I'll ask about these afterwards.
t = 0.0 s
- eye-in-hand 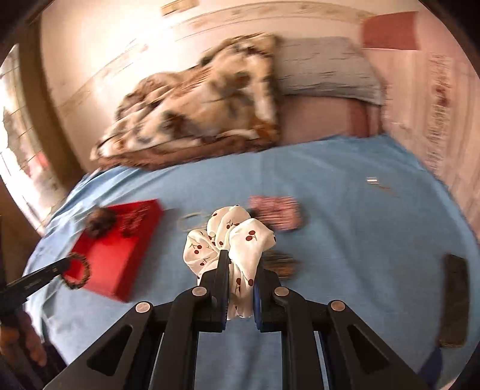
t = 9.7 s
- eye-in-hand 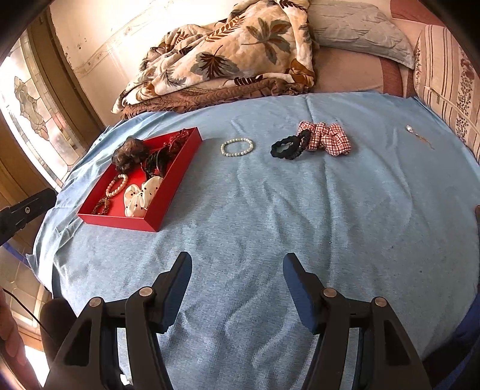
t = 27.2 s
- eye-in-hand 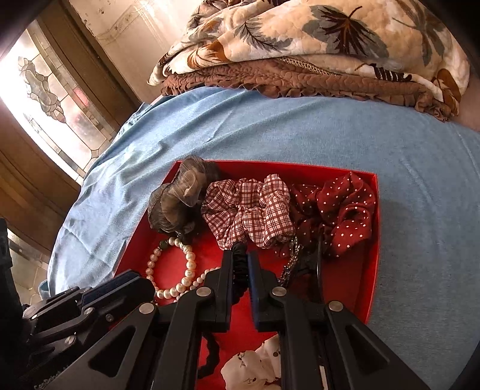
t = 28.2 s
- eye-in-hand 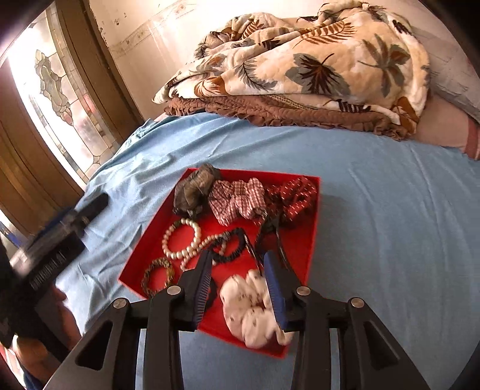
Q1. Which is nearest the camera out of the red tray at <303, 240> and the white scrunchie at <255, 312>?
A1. white scrunchie

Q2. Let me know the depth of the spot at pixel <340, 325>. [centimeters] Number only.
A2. 6.0

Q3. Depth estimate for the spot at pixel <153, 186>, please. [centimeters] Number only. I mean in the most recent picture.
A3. 37.3

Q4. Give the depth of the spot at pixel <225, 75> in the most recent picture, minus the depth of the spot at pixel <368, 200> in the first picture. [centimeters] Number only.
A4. 10.5

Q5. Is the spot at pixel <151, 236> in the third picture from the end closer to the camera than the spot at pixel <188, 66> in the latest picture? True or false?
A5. True

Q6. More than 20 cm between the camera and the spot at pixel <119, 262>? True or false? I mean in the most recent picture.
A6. True

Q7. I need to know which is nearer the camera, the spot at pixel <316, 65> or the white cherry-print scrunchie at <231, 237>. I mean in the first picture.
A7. white cherry-print scrunchie at <231, 237>

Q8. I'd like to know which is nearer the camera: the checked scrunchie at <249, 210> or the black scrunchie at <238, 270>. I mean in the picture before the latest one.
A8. black scrunchie

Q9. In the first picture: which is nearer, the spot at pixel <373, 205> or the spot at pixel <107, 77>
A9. spot at pixel <373, 205>

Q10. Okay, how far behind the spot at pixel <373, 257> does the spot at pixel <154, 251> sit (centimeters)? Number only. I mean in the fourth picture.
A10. 8.1

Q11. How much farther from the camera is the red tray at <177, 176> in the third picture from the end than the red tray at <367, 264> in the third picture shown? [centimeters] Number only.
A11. 18.5

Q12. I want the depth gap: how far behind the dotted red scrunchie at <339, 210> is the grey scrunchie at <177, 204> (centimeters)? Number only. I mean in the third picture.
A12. 2.4

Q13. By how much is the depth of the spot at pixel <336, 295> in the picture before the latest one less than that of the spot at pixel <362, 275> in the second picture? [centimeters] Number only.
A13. 2.0

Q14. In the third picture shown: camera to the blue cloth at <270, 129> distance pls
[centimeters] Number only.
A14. 25.7

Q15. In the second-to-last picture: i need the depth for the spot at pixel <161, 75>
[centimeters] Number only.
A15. 50.2

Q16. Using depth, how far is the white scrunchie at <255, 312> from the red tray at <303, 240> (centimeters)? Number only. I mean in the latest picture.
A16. 11.1

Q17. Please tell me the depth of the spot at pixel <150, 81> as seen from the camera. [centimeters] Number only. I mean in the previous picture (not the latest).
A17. 56.6

